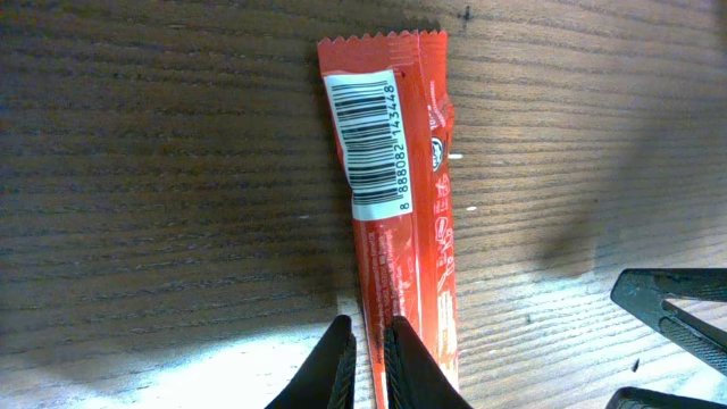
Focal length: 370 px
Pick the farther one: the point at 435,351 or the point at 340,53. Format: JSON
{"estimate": "point at 435,351"}
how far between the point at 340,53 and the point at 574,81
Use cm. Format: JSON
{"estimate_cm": 7.7}
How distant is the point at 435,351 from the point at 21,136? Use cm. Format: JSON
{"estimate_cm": 10.4}
